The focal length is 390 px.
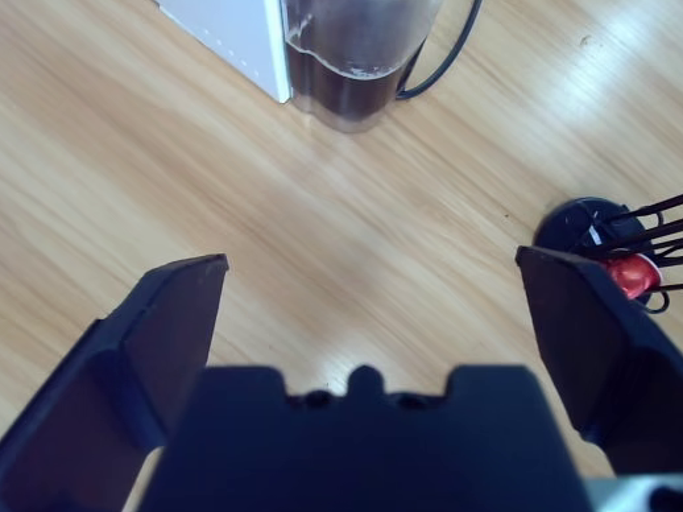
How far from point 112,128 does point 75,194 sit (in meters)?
0.06

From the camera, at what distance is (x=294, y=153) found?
0.32 meters

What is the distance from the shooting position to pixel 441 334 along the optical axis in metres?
0.30

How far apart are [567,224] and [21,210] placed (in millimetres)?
419

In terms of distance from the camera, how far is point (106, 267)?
0.959 ft

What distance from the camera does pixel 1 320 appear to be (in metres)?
0.28

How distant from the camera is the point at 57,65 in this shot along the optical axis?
1.026 feet

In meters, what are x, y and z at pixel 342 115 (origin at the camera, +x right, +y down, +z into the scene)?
(0.001, -0.105, 0.299)

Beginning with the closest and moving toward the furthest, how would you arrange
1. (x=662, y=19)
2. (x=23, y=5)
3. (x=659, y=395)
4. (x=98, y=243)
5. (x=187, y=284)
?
(x=659, y=395)
(x=187, y=284)
(x=98, y=243)
(x=23, y=5)
(x=662, y=19)

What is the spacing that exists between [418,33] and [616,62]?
0.833 ft

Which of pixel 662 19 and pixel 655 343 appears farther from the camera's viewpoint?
pixel 662 19

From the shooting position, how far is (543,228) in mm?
320

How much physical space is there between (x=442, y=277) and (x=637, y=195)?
0.20 meters

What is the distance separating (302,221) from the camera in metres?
0.31

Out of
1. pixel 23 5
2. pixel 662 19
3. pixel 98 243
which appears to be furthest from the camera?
pixel 662 19

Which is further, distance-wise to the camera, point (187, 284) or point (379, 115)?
point (379, 115)

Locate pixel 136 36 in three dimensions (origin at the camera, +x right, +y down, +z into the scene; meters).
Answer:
(-0.160, -0.172, 0.322)

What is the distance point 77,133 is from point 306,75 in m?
0.18

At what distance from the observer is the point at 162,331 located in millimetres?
89

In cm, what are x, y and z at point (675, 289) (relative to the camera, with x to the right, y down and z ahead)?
(29.5, 2.9, 32.6)

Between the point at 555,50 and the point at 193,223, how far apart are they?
351 mm

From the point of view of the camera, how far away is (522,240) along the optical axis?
324 millimetres

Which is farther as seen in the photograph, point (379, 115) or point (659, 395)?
point (379, 115)
